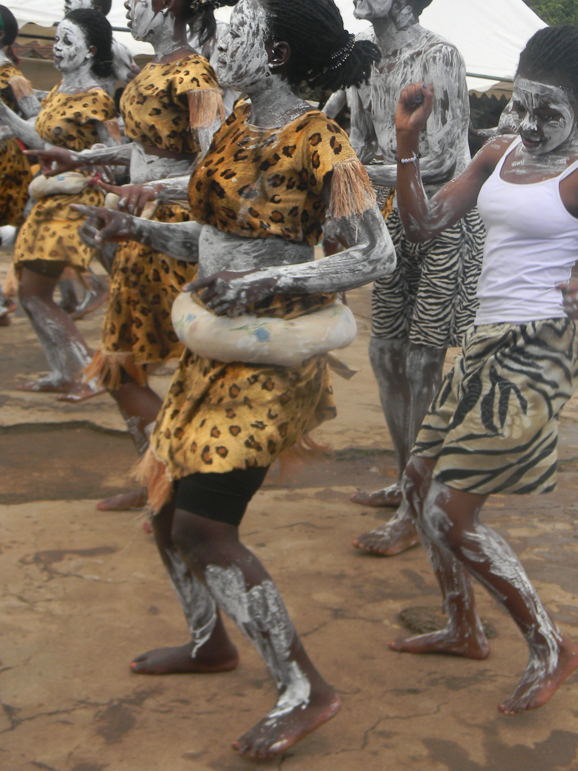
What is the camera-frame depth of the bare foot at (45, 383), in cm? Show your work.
Opposite edges: (18, 385), (72, 388)
Actual size across the line of sight ≈ 22.0 cm
Apparent size = √((72 - 18)² + (388 - 385)²) = 54 px
Focal length ≈ 1270 px
Distance from the camera = focal length · actual size / apparent size = 1270 · 22.0 / 54 = 517.4 cm
